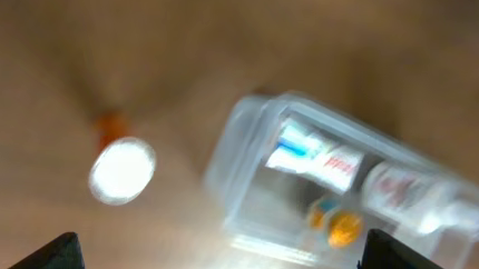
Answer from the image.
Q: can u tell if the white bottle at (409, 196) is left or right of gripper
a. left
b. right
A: b
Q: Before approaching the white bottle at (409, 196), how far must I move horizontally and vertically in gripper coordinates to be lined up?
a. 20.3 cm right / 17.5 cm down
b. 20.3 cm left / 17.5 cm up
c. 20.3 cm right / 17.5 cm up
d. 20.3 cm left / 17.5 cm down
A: a
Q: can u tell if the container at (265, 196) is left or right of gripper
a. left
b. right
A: b
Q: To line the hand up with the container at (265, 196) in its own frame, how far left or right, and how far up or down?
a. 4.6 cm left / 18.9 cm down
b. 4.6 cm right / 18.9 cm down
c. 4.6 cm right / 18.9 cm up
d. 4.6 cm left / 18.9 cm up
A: b
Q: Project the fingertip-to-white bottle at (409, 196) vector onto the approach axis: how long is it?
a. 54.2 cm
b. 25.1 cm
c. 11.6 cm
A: b
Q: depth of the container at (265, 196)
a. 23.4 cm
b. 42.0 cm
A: b
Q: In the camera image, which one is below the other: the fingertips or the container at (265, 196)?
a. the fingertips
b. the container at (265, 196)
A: a
